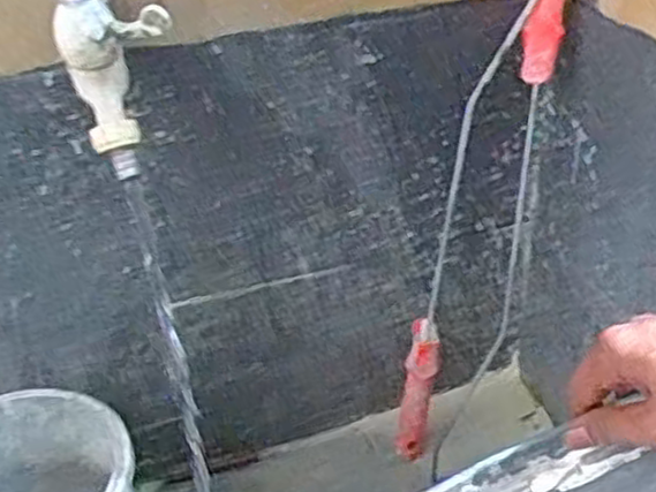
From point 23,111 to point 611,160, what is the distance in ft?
1.632

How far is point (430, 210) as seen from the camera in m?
0.859

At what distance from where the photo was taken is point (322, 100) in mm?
758

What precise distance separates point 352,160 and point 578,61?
22.3 cm

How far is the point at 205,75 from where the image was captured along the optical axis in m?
0.709

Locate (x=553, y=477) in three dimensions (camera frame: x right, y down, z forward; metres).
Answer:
(0.142, 0.146, 0.525)

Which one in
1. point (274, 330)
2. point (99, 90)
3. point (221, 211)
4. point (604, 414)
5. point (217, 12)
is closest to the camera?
point (604, 414)

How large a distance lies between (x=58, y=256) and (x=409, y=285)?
1.187 feet

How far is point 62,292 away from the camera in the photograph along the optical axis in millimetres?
781

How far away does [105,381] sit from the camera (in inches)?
33.53

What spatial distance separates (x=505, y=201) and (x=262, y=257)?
10.54 inches

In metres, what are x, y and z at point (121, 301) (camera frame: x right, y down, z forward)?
(-0.196, 0.053, 0.804)

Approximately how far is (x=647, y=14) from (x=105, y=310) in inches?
21.34

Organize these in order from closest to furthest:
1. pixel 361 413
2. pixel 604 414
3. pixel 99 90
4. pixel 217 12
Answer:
pixel 604 414 < pixel 99 90 < pixel 217 12 < pixel 361 413

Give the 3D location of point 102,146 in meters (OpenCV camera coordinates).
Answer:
(-0.152, -0.067, 0.569)

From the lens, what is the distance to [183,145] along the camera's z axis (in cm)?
74.1

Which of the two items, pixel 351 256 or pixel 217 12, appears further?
pixel 351 256

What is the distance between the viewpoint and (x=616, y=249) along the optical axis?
75.6cm

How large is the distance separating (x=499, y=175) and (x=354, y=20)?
0.254 meters

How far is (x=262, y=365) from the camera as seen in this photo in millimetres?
904

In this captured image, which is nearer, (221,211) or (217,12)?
(217,12)

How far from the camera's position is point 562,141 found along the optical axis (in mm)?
816

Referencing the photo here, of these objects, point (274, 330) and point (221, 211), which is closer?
point (221, 211)
